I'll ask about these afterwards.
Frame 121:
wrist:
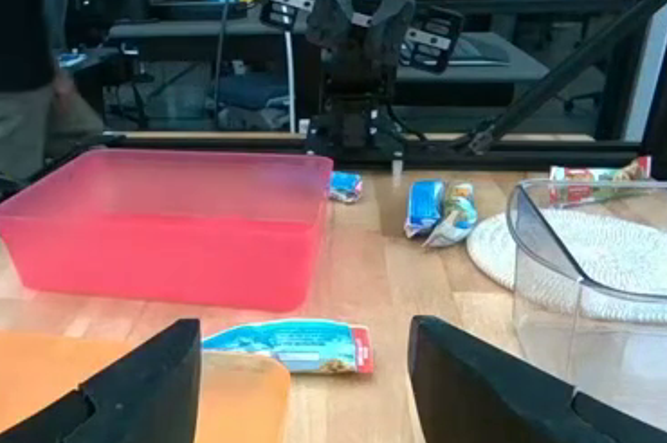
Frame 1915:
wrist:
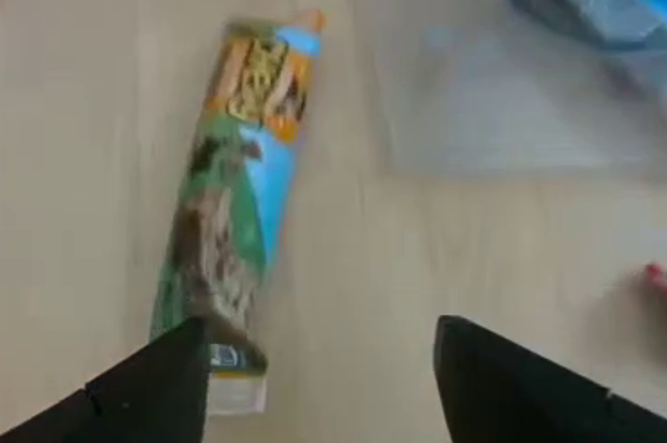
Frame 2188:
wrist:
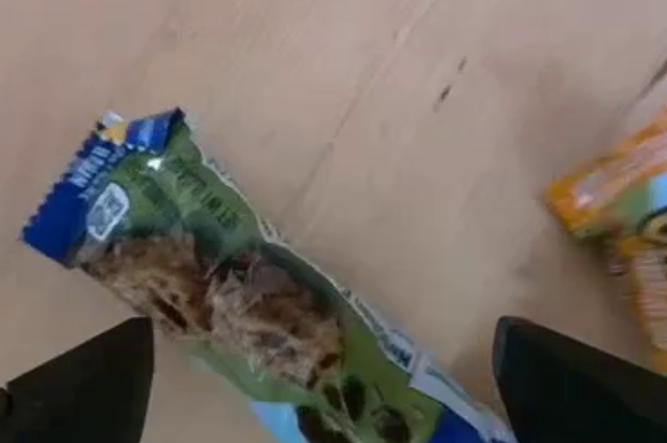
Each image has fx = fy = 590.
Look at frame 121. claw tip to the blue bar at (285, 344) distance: 258 mm
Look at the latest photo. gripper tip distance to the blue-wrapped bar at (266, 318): 13 mm
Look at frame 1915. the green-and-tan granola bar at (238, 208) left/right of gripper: left
